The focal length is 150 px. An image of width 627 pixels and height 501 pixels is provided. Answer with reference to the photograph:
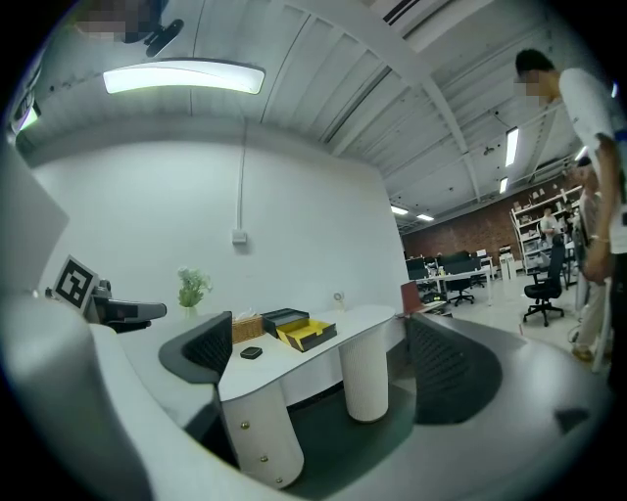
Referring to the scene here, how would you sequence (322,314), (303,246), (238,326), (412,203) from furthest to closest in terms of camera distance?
(412,203)
(303,246)
(322,314)
(238,326)

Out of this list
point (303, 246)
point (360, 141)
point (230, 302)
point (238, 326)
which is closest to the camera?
point (238, 326)

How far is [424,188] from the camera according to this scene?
9.357ft

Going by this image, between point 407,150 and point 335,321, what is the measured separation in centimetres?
257.3

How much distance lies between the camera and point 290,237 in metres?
1.135

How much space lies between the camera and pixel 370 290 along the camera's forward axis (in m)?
1.419

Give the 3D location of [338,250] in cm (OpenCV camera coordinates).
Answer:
(21.1, 2.9, 133.7)

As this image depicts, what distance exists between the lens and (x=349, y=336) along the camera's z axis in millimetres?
570

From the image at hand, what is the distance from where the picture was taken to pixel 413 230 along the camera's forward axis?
4837 mm

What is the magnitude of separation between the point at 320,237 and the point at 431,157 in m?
2.509

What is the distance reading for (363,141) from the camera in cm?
172.7

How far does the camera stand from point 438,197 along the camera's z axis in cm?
322.7

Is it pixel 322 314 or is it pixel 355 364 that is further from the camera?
pixel 322 314

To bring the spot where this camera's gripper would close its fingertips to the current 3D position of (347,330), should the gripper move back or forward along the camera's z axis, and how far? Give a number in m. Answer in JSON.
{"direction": "forward", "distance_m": 0.535}

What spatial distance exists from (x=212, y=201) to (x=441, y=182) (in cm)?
411.1

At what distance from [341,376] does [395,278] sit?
4.093 feet

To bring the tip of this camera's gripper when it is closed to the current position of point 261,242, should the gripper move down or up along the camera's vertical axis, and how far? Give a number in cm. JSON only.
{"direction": "up", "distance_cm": 8.6}

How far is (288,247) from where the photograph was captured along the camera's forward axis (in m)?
1.107

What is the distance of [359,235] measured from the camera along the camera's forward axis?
152.6 cm

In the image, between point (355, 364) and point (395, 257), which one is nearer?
point (355, 364)

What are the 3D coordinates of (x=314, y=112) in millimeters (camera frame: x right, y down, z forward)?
(-4, -1445, 1260)

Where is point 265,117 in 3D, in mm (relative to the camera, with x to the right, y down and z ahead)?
(-528, -1383, 1245)

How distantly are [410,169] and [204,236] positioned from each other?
10.471ft

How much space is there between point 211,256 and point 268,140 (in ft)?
4.064

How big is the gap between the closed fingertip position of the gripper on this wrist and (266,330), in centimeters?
77.2

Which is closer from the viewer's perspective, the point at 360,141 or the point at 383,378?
the point at 383,378

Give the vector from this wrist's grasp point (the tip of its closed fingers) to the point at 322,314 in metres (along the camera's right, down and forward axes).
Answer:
(0.060, 0.424, 0.878)
